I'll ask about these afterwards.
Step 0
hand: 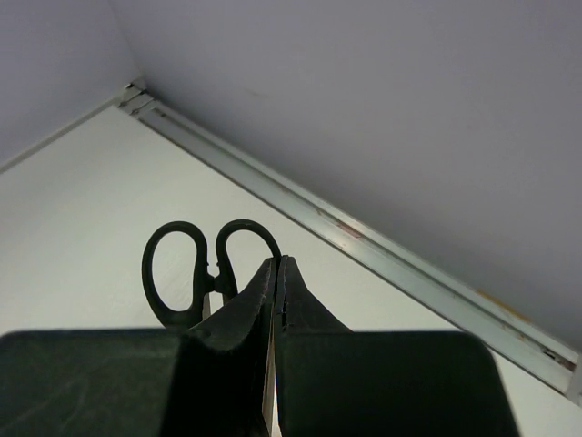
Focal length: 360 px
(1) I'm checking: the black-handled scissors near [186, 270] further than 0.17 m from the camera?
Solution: Yes
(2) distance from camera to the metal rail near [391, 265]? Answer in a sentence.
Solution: The photo places the metal rail near [391, 265] at a depth of 0.349 m.
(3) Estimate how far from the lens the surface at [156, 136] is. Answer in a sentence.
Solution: Relative to the camera, the surface at [156, 136] sits at a depth of 0.462 m.
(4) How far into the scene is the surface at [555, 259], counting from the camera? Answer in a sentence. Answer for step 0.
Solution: The surface at [555, 259] sits 0.281 m from the camera.
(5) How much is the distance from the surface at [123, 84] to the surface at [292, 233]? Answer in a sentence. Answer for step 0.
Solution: The surface at [123, 84] and the surface at [292, 233] are 0.382 m apart.
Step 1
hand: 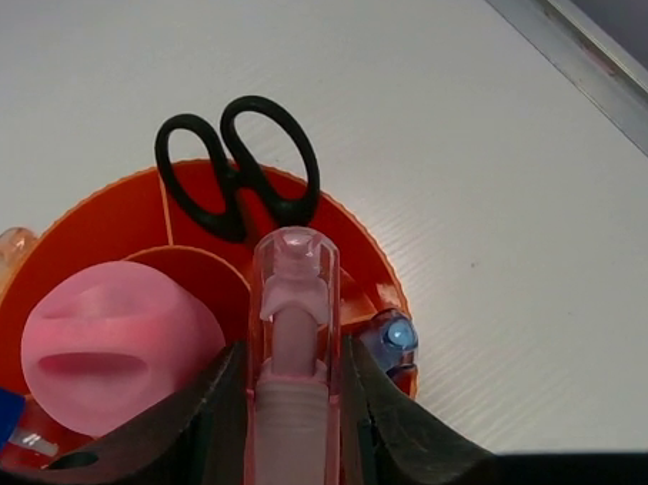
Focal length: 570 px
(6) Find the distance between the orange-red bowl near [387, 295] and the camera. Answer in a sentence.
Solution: From the lens, the orange-red bowl near [387, 295] is about 0.188 m away.
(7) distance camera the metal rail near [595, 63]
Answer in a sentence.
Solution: The distance between the lens and the metal rail near [595, 63] is 0.337 m.
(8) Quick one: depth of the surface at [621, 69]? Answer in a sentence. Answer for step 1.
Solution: The surface at [621, 69] is at a depth of 0.335 m.
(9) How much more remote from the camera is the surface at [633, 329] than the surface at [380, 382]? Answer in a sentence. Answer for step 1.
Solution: Relative to the camera, the surface at [633, 329] is deeper than the surface at [380, 382] by 0.157 m.
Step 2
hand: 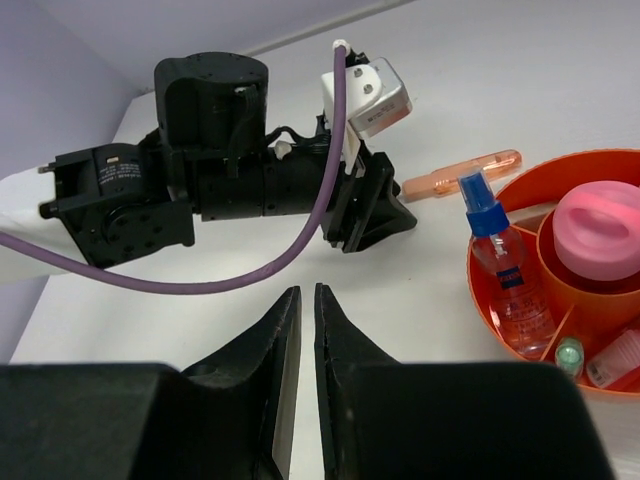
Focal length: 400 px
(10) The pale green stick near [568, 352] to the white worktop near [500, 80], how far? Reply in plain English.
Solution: Straight-line distance, the pale green stick near [568, 352] to the white worktop near [500, 80]: 0.323 m.
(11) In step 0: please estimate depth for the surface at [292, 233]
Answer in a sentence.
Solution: The camera sees the surface at [292, 233] at a depth of 0.365 m.
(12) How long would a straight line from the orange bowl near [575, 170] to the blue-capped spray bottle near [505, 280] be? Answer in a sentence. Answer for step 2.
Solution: The blue-capped spray bottle near [505, 280] lies at a distance from the orange bowl near [575, 170] of about 0.089 m.
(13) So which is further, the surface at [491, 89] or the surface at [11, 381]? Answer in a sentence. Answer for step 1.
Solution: Comparing how far the surface at [491, 89] and the surface at [11, 381] are from the camera, the farther is the surface at [491, 89].
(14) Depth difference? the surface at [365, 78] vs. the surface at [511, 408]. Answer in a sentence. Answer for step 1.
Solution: The surface at [365, 78] sits deeper in the scene than the surface at [511, 408], by 0.075 m.
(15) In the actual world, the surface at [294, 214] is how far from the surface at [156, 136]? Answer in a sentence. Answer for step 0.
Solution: A string stretched from the surface at [294, 214] to the surface at [156, 136] would measure 0.218 m.
